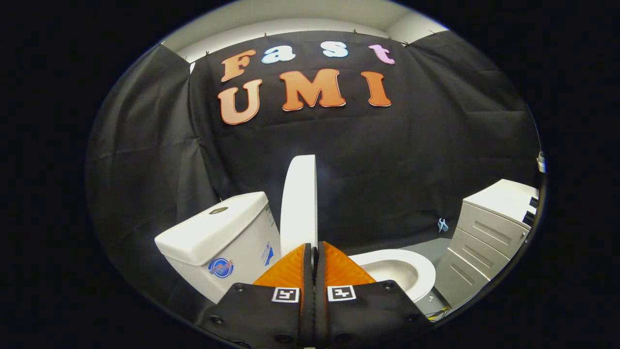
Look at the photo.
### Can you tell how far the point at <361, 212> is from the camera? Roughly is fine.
41 inches

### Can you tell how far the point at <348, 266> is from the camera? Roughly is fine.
4 inches

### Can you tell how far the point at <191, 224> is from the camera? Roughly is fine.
10 inches

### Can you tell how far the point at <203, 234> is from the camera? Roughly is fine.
8 inches

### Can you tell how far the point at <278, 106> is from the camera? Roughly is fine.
35 inches

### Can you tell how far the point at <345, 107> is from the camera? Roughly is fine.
35 inches

